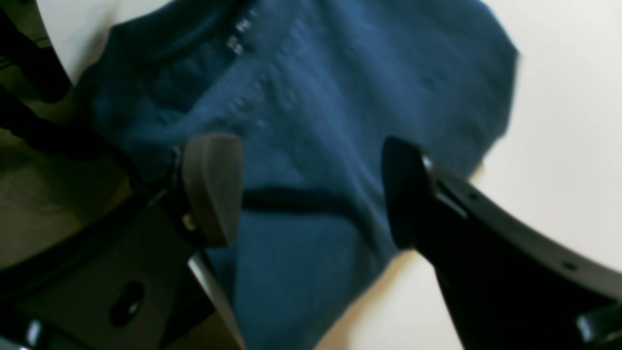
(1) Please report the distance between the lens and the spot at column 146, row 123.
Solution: Approx. 17.2 cm
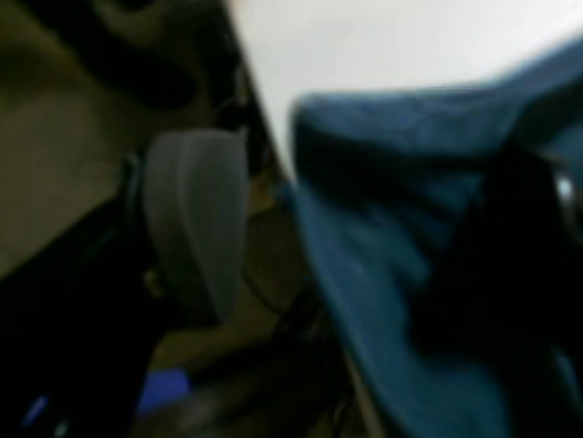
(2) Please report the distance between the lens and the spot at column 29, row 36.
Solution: Approx. 125.3 cm
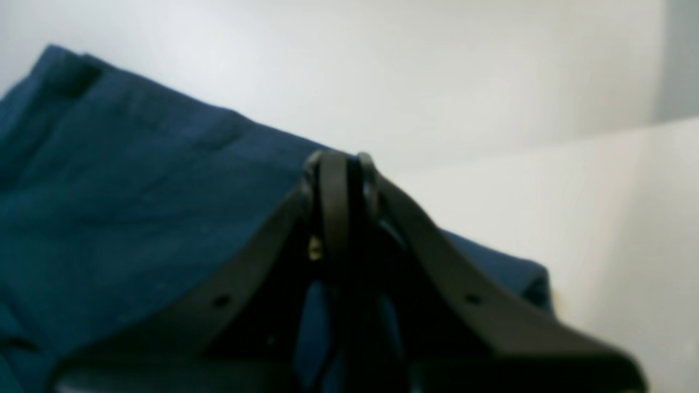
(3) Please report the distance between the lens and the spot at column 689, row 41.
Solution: Approx. 10.7 cm
